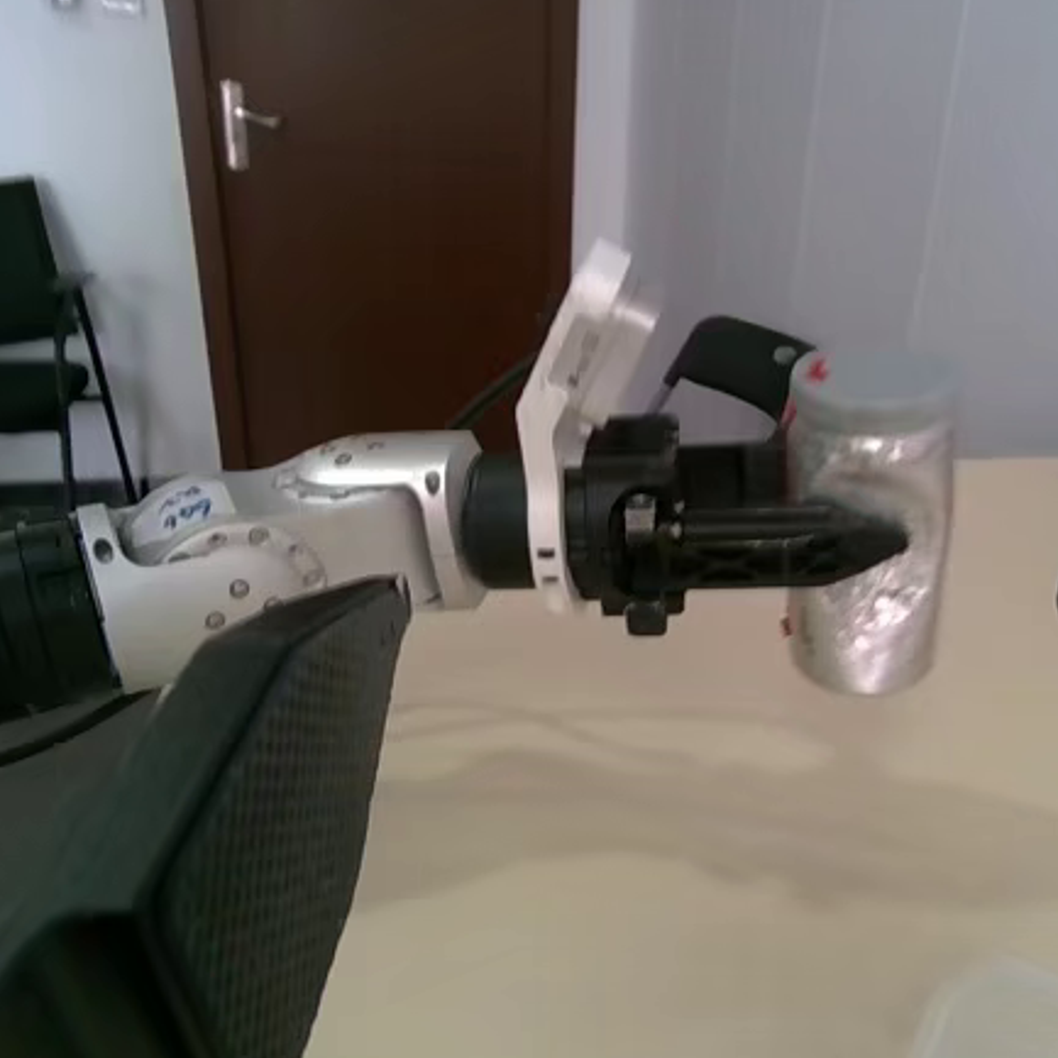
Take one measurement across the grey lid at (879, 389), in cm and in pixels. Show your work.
True size ≈ 4.7 cm
Endpoints: (792, 389), (954, 389)
Size in pixels = 954 - 792 = 162 px
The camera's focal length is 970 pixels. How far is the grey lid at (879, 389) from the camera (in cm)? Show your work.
Distance = focal length · true size / size in pixels = 970 · 4.7 / 162 = 28.1 cm
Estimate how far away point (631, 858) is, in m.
0.345
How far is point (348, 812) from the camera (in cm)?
8.5
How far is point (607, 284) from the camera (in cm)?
27.9
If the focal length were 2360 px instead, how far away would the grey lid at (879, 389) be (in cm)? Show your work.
Distance = focal length · true size / size in pixels = 2360 · 4.7 / 162 = 68.5 cm
